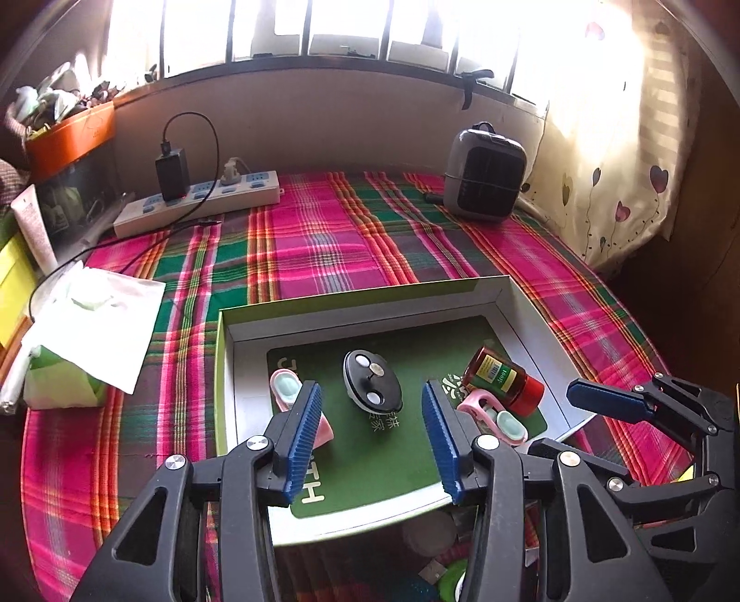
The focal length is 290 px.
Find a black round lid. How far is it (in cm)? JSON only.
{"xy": [373, 382], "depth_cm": 17.0}
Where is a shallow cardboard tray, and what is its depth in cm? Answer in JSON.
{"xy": [502, 297], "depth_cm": 24.9}
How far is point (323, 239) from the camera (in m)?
0.29
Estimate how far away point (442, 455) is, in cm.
8.3
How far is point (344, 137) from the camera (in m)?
0.45
